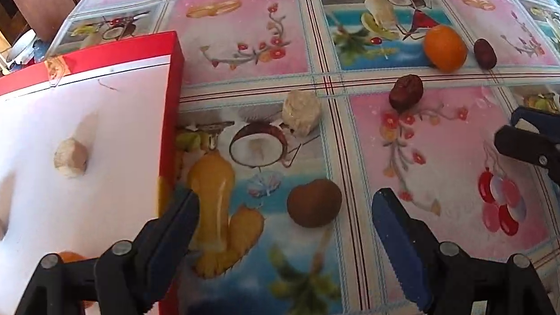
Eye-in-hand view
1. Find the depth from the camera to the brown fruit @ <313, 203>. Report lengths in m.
Estimated at 0.123m.
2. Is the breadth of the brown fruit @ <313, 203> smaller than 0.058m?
yes
